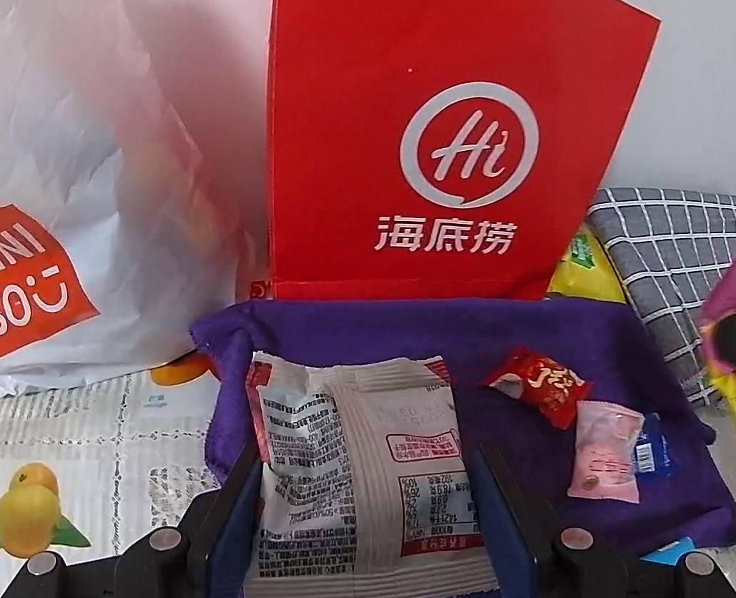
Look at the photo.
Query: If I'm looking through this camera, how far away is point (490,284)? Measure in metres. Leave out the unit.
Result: 0.323
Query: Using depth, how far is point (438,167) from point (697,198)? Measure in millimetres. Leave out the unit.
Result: 398
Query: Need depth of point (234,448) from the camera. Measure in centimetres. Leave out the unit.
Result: 21.5
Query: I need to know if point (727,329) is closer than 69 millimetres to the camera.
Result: no
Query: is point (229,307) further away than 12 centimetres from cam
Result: yes
